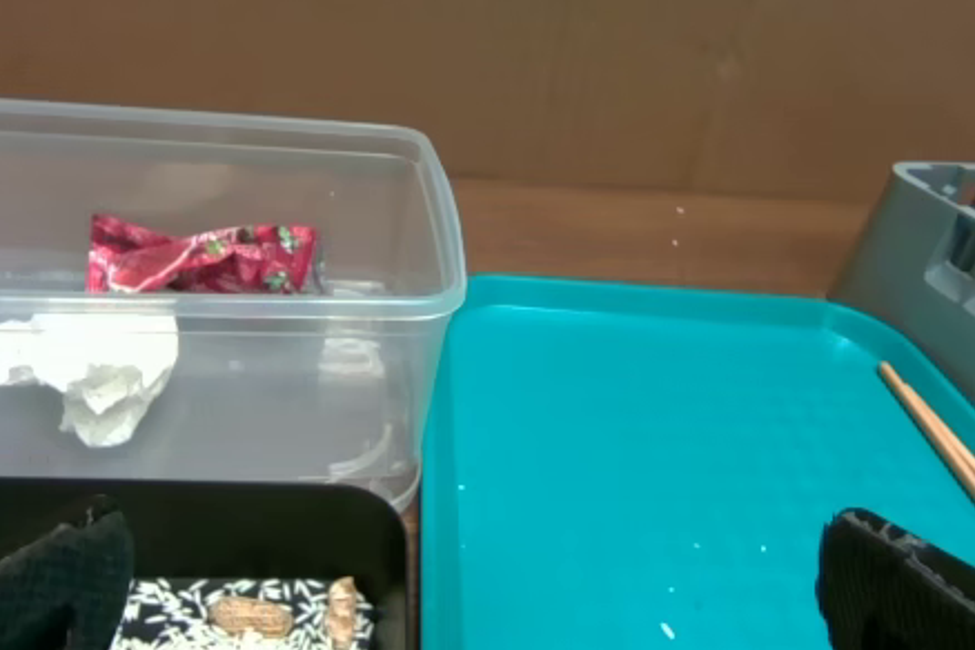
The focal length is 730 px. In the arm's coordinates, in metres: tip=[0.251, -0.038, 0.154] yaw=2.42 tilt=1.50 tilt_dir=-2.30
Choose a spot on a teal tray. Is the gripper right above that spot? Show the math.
Teal tray: pixel (666, 424)
Where the gripper would land: below the picture
Offset right in the picture ~ 0.122 m
Offset up in the picture ~ 0.222 m
Picture right, in the arm's axes = (cos(yaw), sin(yaw)) = (cos(2.42), sin(2.42)) = (-0.751, 0.661)
Picture up, in the arm's axes = (-sin(yaw), cos(yaw)) = (-0.661, -0.751)
Move = offset right * picture right + offset up * picture up = 0.122 * (-0.751, 0.661) + 0.222 * (-0.661, -0.751) = (-0.238, -0.086) m
Target = tip + move = (0.251, -0.038) + (-0.238, -0.086) = (0.013, -0.124) m
Length of the move = sqrt((-0.238)**2 + (-0.086)**2) = 0.253 m
Lined up (within 0.02 m)? 0.253 >= 0.02, so no
